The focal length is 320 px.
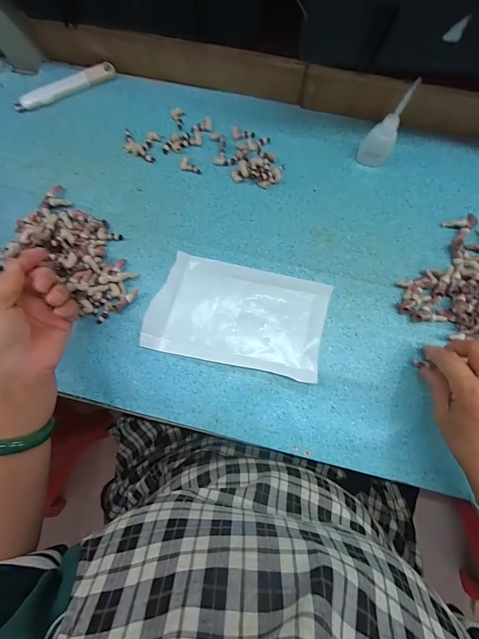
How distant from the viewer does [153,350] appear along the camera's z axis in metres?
0.374

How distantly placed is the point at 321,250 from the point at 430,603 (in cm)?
32.4

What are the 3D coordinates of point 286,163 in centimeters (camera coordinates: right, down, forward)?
(5.9, -19.7, 40.4)

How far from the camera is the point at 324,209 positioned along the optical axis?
39.3cm

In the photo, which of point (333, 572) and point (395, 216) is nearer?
point (333, 572)

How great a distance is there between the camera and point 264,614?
174 mm

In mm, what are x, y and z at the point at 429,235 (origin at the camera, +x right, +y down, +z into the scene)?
(229, -101, 385)

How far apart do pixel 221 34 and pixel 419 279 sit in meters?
0.358

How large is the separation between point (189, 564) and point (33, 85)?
0.582m

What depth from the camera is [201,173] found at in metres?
0.404

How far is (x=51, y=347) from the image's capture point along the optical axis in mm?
294

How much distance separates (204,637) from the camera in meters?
0.162

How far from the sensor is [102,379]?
36.7 centimetres

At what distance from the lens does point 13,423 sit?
27.1 cm

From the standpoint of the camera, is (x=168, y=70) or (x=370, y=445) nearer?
(x=370, y=445)

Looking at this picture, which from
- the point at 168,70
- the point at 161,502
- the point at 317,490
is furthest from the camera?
the point at 168,70

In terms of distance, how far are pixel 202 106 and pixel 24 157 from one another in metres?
0.241

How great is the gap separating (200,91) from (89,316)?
0.326 metres

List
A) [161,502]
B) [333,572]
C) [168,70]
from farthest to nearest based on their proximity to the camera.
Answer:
[168,70] → [161,502] → [333,572]

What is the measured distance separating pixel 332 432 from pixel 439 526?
0.432 metres

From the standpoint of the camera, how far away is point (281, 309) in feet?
1.234

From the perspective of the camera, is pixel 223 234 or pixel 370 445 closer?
pixel 370 445

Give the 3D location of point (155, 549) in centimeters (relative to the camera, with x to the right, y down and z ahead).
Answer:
(-5.5, 15.1, 21.1)
